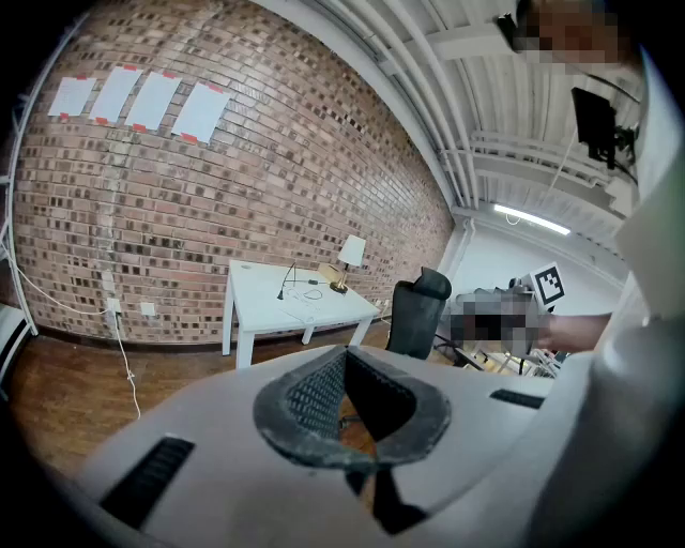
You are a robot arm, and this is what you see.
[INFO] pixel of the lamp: (350, 254)
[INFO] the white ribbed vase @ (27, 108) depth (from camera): No white ribbed vase visible.
